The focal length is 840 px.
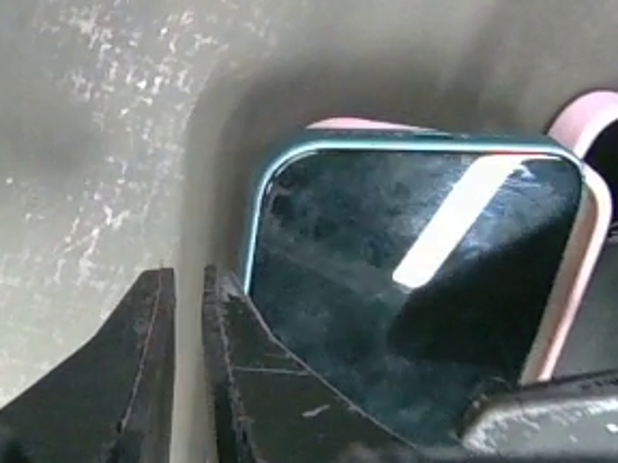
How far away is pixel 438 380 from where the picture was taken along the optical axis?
0.21 meters

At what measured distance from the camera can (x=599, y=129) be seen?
21.6 cm

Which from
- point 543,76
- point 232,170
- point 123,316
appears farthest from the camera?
point 543,76

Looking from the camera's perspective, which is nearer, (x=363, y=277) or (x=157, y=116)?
(x=157, y=116)

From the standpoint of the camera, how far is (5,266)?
164 mm

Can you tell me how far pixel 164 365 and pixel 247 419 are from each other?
0.087 feet

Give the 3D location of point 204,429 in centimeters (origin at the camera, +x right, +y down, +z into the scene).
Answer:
(-2.7, 5.0, 21.5)

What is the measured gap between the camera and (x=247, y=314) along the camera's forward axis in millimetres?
120

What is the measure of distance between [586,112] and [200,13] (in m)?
0.11

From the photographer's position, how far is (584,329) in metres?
0.23

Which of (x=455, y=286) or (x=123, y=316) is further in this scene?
(x=455, y=286)

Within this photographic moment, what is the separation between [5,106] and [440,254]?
9.8 cm

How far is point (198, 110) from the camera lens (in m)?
0.17

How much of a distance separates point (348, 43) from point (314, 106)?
0.050 ft

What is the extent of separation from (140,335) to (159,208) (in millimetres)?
72

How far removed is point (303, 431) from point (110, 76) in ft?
0.32

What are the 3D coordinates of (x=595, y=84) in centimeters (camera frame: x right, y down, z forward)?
(7.2, -3.8, 22.6)

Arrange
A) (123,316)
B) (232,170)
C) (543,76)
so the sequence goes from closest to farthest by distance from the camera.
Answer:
(123,316) < (232,170) < (543,76)

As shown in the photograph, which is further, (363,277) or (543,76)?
(543,76)

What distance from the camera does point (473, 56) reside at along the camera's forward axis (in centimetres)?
20.0

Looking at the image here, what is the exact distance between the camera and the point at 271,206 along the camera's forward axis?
17.3cm

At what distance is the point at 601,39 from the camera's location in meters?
0.22

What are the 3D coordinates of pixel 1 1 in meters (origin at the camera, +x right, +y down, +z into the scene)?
(-0.054, -0.040, 0.139)
